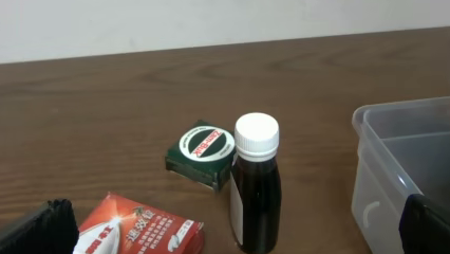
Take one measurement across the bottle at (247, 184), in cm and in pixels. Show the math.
Actual size ≈ 3.6 cm
Opposite edges: (230, 184), (280, 184)
Size in the image = 280 - 230 = 50 px
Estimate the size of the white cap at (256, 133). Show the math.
Actual size ≈ 3.2 cm
Opposite edges: (256, 113), (256, 161)
Size in the image = 161 - 113 = 48 px
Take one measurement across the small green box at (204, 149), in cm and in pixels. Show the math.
Actual size ≈ 5.9 cm
Opposite edges: (191, 179), (215, 127)
Size in the image = sqrt((215 - 191)^2 + (179 - 127)^2) = 57 px
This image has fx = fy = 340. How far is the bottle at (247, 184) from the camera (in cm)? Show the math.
Depth = focal length * actual size / size in the image = 340 * 3.6 / 50 = 24.5 cm
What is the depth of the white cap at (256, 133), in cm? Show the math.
Depth = focal length * actual size / size in the image = 340 * 3.2 / 48 = 22.7 cm
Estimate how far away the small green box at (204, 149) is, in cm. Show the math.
Depth = focal length * actual size / size in the image = 340 * 5.9 / 57 = 35.2 cm
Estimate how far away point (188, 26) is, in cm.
58.9
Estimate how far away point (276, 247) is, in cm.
27.6
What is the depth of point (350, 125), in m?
0.41
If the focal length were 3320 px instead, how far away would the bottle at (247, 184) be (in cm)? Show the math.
Depth = focal length * actual size / size in the image = 3320 * 3.6 / 50 = 239.0 cm
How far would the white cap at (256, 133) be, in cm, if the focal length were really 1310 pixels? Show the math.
Depth = focal length * actual size / size in the image = 1310 * 3.2 / 48 = 87.3 cm
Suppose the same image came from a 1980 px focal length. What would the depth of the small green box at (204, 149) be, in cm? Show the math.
Depth = focal length * actual size / size in the image = 1980 * 5.9 / 57 = 204.9 cm
